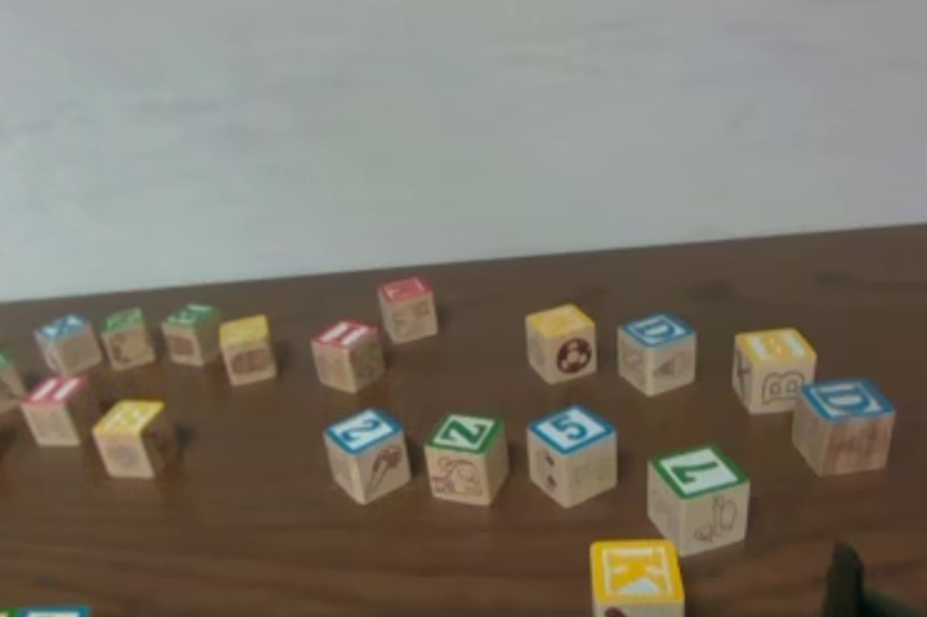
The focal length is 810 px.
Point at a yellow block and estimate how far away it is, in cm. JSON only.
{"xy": [635, 573], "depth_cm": 28.8}
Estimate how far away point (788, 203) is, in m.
0.57
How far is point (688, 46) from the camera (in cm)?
52.7
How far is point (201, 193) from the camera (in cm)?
62.8
